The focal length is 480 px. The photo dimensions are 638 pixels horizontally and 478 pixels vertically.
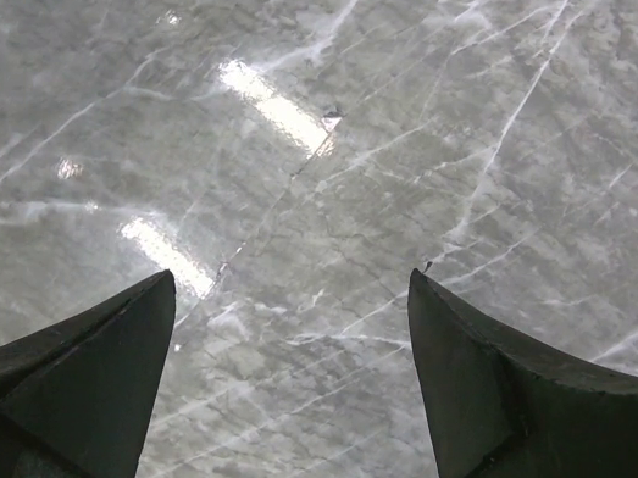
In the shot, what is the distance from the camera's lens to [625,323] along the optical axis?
10.49 inches

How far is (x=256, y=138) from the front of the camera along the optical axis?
27.2 cm

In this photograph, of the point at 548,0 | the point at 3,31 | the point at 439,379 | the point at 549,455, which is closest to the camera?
the point at 549,455

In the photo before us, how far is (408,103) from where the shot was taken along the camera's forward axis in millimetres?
264

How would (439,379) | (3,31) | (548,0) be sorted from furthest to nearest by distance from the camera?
(3,31) > (548,0) > (439,379)

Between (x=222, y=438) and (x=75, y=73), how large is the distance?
23.4cm

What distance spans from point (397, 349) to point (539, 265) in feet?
0.30

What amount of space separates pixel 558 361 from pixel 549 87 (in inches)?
8.64

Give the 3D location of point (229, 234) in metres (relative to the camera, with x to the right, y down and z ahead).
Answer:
(-0.052, -0.003, 0.277)

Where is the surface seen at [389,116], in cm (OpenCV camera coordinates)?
(3.9, -6.8, 26.6)

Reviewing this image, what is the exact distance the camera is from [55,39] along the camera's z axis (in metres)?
0.28

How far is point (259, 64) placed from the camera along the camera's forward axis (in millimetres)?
268

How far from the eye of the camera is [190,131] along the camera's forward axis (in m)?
0.27

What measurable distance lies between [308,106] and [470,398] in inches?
8.15

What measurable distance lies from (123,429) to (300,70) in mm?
213

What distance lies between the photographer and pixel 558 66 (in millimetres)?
258

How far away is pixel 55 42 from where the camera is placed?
27.5cm

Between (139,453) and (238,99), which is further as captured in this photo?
(238,99)

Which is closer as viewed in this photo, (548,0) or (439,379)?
(439,379)

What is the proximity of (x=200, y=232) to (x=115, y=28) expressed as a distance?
129 mm

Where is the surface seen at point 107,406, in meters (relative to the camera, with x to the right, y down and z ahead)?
(-0.045, 0.035, 0.101)

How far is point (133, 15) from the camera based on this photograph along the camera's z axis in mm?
271
